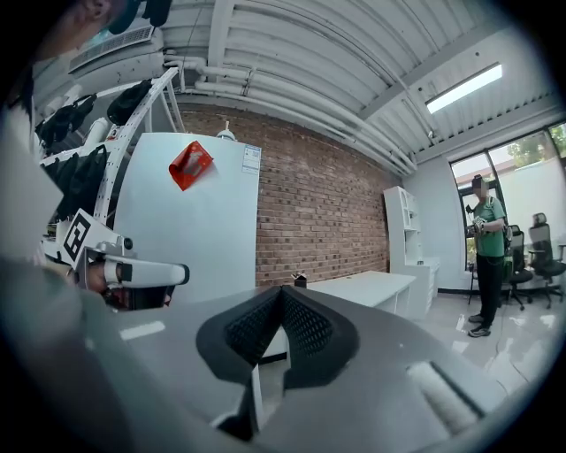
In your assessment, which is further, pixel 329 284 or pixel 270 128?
pixel 270 128

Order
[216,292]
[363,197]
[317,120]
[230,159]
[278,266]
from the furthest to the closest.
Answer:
[363,197], [317,120], [278,266], [230,159], [216,292]

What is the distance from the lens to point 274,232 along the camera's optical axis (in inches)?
44.74

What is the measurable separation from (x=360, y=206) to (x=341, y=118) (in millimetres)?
1312

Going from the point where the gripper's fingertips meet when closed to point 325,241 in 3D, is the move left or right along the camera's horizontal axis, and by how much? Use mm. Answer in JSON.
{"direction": "right", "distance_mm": 422}

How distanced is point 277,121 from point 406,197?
223.1 centimetres

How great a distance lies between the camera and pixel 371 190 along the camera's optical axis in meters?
1.813

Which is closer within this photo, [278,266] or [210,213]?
[210,213]

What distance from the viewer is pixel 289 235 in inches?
46.64

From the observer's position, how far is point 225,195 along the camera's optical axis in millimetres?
434

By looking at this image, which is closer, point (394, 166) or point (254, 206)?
point (254, 206)

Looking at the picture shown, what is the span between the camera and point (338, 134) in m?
1.682

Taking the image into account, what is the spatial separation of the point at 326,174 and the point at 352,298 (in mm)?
1276

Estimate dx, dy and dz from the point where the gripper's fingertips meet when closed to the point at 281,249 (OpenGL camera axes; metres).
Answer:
(-0.018, -0.196, -1.032)

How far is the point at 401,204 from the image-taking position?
1.579 m

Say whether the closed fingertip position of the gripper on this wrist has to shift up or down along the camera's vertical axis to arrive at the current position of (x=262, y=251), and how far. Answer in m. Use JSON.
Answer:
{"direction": "down", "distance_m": 0.206}

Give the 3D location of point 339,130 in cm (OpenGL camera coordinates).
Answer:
(75.5, 124.4, -156.7)

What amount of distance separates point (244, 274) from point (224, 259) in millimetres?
86

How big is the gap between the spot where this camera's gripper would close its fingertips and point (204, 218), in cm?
38.8

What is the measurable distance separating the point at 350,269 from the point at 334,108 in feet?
6.002

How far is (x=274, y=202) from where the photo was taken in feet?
3.858

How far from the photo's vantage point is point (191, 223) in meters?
0.375

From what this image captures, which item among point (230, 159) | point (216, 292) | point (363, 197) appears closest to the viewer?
point (216, 292)

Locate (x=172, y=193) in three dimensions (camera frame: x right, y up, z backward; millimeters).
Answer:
(-369, 88, -356)

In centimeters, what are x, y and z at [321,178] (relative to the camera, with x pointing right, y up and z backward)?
(41.4, 47.2, -143.2)

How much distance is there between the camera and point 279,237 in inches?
45.19

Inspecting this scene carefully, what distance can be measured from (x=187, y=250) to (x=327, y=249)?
1.242 metres
